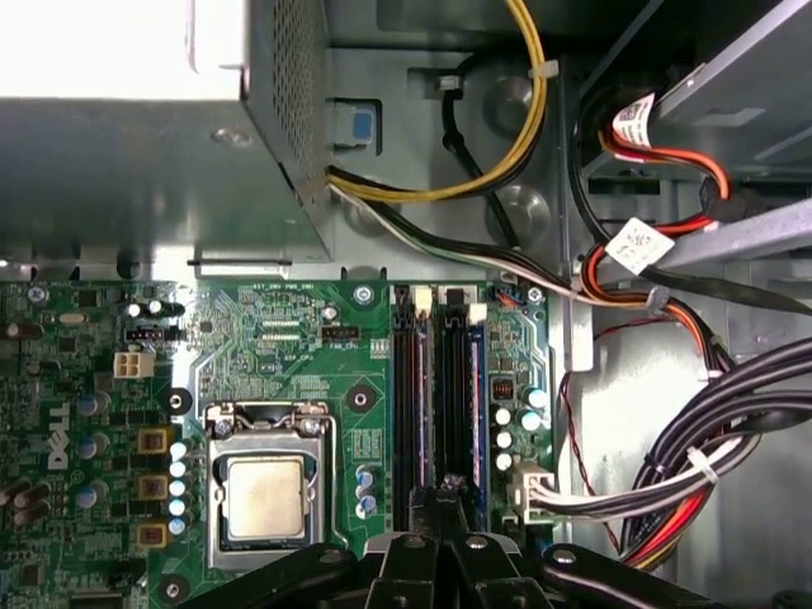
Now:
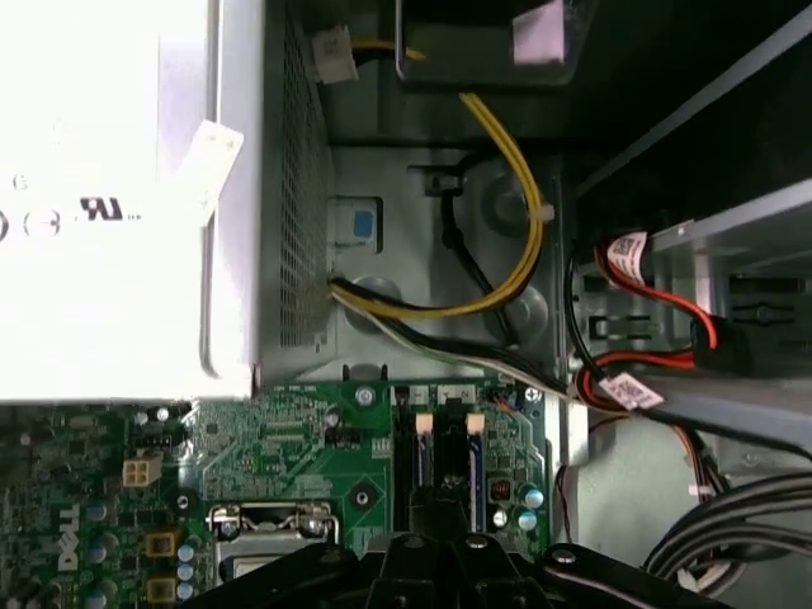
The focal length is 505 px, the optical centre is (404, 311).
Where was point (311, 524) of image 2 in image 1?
[307, 424]
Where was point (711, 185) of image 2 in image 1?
[723, 18]
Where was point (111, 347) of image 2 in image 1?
[87, 40]
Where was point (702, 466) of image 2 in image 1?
[711, 352]
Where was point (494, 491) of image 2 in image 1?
[496, 391]
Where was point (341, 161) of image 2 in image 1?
[340, 63]
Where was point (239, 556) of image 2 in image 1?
[233, 454]
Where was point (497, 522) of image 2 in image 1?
[500, 420]
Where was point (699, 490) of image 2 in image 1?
[709, 374]
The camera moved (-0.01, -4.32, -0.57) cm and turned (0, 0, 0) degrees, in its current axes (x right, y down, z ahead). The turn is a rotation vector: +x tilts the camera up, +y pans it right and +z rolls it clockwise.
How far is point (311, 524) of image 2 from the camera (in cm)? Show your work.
In image 1: (307, 424)
Lens distortion: small
Corrected for the turn = (307, 424) rotated by (0, 0, 0) degrees = (307, 424)
Parallax in y = 424 - 524 = -100 px
Pixels from centre = 424 - 311 = 113 px
Depth = (focal length * move down - pixels from centre * move ahead) / parallax = (505 * (-4.32) - 113 * (-0.57)) / (-100) = (-2181.6 - (-64.41)) / (-100) = -2117.19 / (-100) = 21.2 cm
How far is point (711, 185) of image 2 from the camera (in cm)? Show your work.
In image 1: (723, 18)
Lens distortion: small
Corrected for the turn = (723, 18) rotated by (0, 0, 0) degrees = (723, 18)
Parallax in y = 18 - 185 = -167 px
Pixels from centre = 18 - 311 = -293 px
Depth = (focal length * move down - pixels from centre * move ahead) / parallax = (505 * (-4.32) - (-293) * (-0.57)) / (-167) = (-2181.6 - 167.01) / (-167) = -2348.61 / (-167) = 14.1 cm
